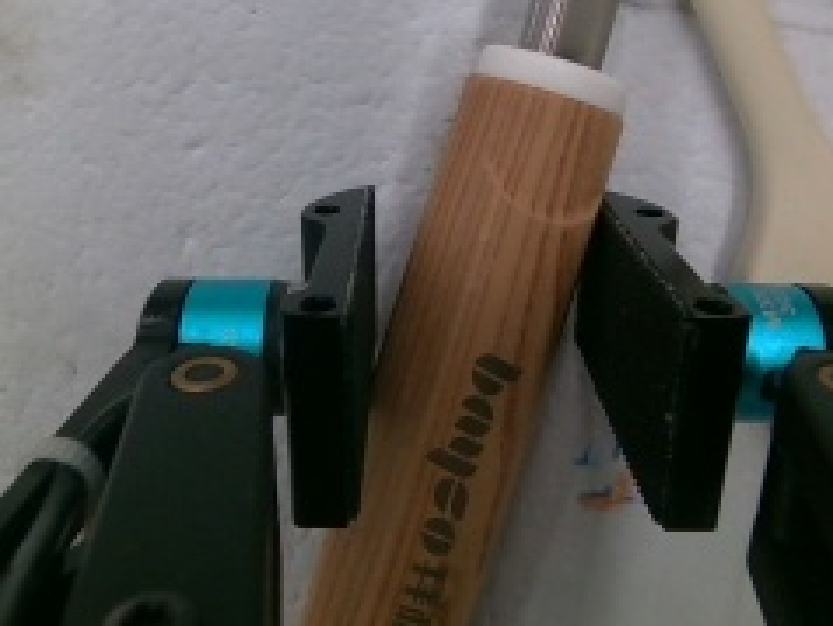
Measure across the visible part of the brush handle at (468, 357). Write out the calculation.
Actual span ≈ 1.7 cm
Edges: (390, 334), (544, 380)
Span in pixels = sqrt((544 - 390)^2 + (380 - 334)^2) = 161 px
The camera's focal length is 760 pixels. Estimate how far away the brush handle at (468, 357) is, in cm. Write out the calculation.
Depth = focal length * actual span / span in pixels = 760 * 1.7 / 161 = 8.0 cm
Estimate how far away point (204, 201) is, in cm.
11.1
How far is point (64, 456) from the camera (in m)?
0.06
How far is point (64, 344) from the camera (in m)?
0.11
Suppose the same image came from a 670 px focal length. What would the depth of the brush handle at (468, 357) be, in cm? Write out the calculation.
Depth = focal length * actual span / span in pixels = 670 * 1.7 / 161 = 7.1 cm
